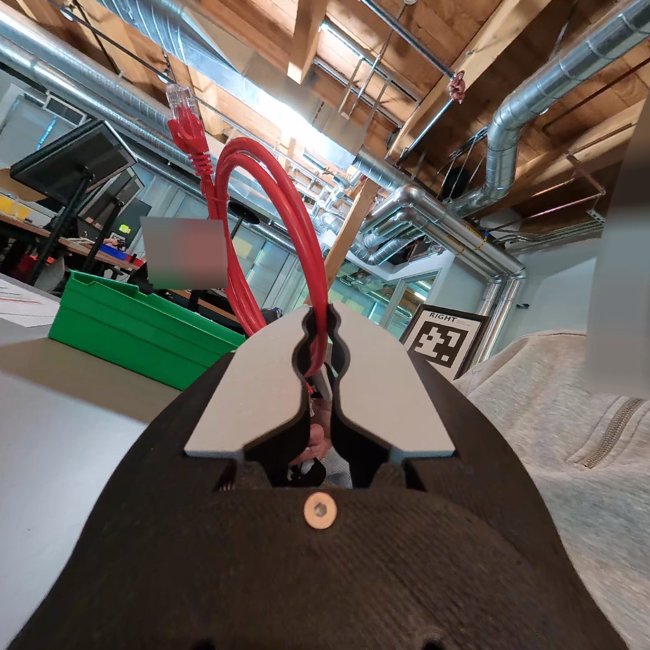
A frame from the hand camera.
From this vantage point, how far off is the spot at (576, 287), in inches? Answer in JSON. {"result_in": 97.4}
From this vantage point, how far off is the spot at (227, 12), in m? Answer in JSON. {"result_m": 2.689}
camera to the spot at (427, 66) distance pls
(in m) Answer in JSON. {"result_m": 2.385}
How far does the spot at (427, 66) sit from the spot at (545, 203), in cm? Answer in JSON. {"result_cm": 188.0}
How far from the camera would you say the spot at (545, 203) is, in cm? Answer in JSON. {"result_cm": 298.8}
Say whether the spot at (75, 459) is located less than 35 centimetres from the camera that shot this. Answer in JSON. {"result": true}
